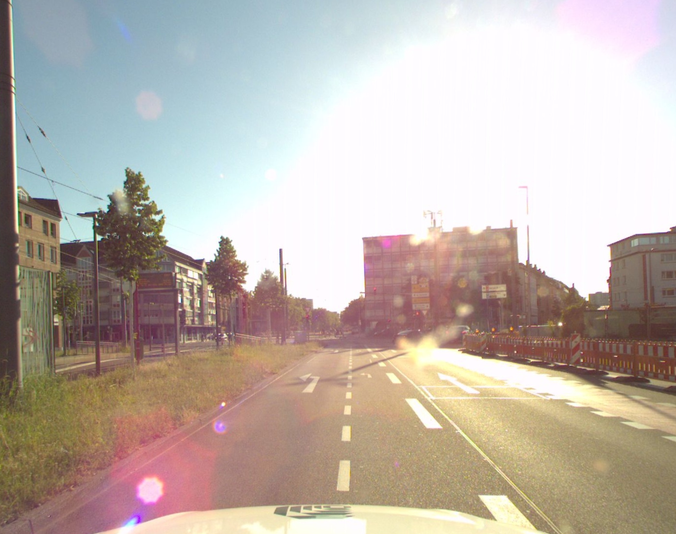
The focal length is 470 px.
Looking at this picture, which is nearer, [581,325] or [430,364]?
[430,364]

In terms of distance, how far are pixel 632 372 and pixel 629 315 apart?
65.8 feet

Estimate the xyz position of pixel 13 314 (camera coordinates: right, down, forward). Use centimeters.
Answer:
(-557, 81, 769)

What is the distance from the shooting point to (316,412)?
27.5 feet

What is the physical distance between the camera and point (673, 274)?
8236 cm

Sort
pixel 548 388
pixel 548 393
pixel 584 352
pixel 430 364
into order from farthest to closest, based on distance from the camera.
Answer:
pixel 430 364
pixel 584 352
pixel 548 388
pixel 548 393

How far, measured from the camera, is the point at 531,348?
21.3 meters

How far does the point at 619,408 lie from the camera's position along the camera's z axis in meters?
8.91

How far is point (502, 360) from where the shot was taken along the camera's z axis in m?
22.3

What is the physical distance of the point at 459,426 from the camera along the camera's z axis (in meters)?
7.29

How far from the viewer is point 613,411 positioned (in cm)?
858

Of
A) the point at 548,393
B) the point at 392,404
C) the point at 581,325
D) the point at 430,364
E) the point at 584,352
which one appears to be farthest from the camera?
the point at 581,325

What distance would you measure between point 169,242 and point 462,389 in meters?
8.31

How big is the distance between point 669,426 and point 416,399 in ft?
14.3

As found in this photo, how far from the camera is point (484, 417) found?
7967mm

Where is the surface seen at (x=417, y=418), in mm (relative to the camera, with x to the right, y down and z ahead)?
(1331, 2540, 7882)

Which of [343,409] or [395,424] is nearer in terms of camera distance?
[395,424]

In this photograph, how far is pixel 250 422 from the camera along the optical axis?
7.45 m

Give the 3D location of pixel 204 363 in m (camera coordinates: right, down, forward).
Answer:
(-4.90, 3.44, 16.54)

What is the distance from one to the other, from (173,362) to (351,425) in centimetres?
984

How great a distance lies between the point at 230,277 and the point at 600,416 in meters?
17.0

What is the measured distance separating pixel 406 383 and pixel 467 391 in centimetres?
201

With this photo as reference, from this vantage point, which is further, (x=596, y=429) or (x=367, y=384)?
(x=367, y=384)
